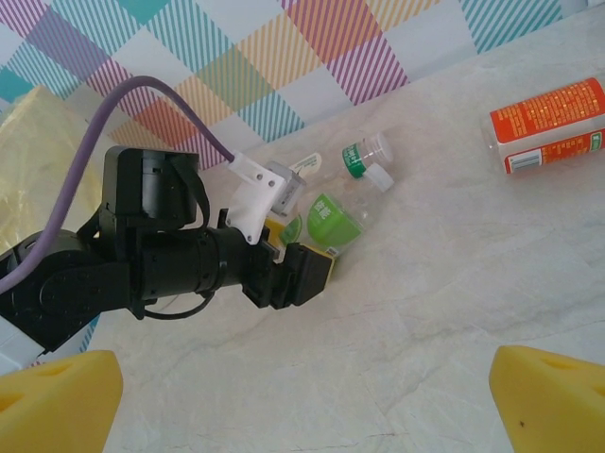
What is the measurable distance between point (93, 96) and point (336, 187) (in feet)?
1.465

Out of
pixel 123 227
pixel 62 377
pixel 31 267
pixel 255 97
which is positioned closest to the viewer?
pixel 62 377

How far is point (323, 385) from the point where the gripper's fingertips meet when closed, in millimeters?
303

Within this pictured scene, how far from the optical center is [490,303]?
0.311 meters

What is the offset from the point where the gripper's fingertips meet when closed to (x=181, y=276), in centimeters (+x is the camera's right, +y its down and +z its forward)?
(-9.5, 0.4, 20.4)

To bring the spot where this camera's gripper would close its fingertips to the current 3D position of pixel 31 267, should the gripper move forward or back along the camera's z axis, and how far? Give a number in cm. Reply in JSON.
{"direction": "forward", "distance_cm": 12.8}

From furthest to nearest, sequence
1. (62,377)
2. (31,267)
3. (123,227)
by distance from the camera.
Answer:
(123,227) > (31,267) > (62,377)

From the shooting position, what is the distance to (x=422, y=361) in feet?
1.057

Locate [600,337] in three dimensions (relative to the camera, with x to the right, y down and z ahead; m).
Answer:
(0.211, 0.077, 0.257)

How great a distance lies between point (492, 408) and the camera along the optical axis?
0.275m

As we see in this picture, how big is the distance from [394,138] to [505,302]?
246 millimetres

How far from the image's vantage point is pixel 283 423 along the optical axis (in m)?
0.376

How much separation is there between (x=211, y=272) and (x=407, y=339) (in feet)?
0.615

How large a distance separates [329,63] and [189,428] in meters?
0.504

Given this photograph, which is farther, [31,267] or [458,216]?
[458,216]

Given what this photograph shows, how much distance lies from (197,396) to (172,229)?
0.275m

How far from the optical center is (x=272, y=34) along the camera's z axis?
0.479 m

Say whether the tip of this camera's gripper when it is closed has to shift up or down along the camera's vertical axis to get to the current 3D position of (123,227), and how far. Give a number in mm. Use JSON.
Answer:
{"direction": "up", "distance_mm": 35}

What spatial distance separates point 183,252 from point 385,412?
22.0 centimetres

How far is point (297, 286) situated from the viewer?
35.3 centimetres

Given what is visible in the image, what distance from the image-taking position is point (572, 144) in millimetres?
295

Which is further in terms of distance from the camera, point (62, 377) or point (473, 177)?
point (473, 177)

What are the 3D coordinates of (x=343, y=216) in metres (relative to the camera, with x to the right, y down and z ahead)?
(0.048, -0.012, 0.395)

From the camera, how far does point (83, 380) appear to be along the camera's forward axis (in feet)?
0.264

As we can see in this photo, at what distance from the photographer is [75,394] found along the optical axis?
7.8 centimetres

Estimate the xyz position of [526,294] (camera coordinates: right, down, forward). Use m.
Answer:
(0.184, 0.054, 0.297)

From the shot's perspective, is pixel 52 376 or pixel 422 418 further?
pixel 422 418
